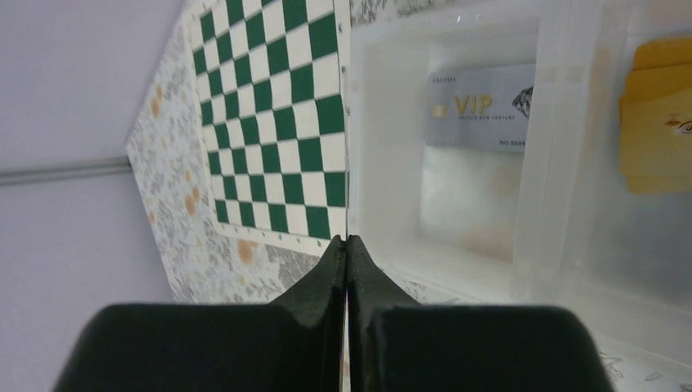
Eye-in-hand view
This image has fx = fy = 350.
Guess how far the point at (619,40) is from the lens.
182 mm from the camera.
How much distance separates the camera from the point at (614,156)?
Around 197 mm.
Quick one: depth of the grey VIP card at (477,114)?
That's 241 mm.
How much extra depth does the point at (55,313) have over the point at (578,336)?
The gap is 678 mm.
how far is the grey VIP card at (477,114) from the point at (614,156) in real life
I'd say 83 mm.
